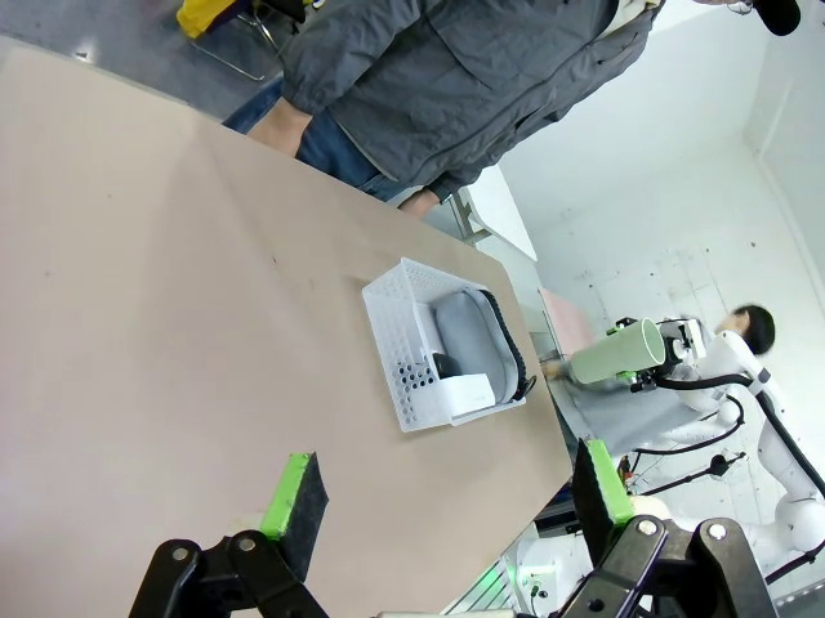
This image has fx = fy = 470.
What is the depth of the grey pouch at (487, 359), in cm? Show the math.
Actual size ≈ 18.5 cm
Edges: (453, 293), (508, 400)
Size in the image = sqrt((508 - 453)^2 + (400 - 293)^2) = 120 px
Depth = focal length * actual size / size in the image = 470 * 18.5 / 120 = 72.5 cm
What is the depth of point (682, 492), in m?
2.633
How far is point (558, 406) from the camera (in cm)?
121.6
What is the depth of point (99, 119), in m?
0.334
